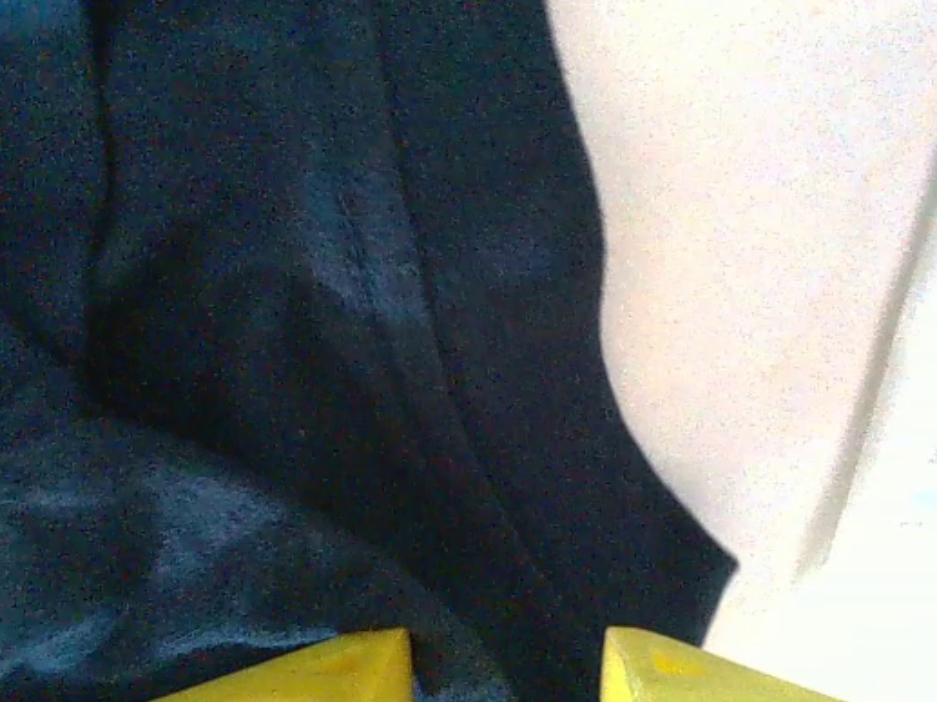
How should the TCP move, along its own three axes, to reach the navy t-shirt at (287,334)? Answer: left: 28mm, up: 40mm, forward: 15mm
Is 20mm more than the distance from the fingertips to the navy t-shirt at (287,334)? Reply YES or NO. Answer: NO
